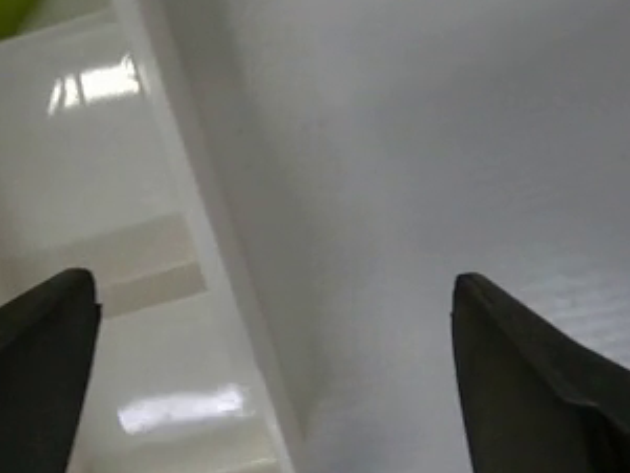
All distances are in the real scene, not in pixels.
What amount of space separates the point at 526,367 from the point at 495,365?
0.015 metres

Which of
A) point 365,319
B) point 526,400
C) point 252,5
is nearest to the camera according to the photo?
point 526,400

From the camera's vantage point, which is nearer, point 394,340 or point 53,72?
point 53,72

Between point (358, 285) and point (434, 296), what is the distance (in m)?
0.026

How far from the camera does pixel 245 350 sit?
0.764 ft

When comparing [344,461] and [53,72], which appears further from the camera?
[344,461]

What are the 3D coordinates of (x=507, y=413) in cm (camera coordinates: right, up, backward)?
(2.5, -2.3, -10.8)

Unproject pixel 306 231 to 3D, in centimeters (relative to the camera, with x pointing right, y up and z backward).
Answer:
(-0.3, 0.2, -28.3)

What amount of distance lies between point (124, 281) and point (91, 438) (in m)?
0.063

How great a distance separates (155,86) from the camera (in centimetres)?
21.4

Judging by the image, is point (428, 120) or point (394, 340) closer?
point (428, 120)

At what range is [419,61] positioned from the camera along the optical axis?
0.267 m

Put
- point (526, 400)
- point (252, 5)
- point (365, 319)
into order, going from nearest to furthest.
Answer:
point (526, 400) → point (252, 5) → point (365, 319)

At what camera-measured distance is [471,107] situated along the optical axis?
0.887 ft

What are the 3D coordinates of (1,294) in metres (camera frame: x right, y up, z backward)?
(-0.109, -0.020, -0.284)

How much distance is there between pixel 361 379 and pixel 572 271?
0.083 meters

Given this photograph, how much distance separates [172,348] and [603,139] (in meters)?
0.164

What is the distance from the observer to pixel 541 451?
0.094m

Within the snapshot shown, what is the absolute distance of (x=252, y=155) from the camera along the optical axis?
27.7 centimetres

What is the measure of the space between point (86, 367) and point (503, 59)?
17.8cm

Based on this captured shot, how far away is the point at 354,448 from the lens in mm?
304

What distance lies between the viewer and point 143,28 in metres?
0.210

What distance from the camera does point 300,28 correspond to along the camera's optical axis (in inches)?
10.44
